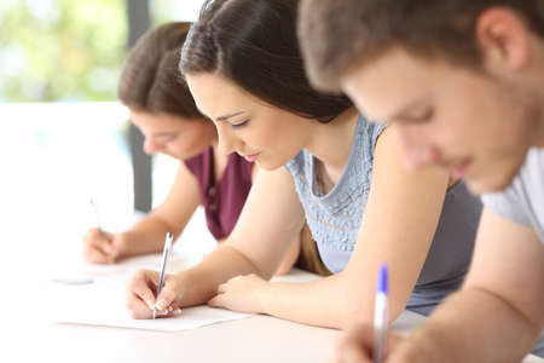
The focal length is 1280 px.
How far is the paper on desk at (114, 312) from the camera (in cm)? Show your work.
Endpoints: (47, 298), (248, 316)
Physical size ~ 30.5 cm
Size in pixels = sqrt((248 - 47)**2 + (316 - 298)**2) = 202 px
Distance from the camera = focal length * physical size / size in pixels = 1280 * 30.5 / 202 = 193.3 cm
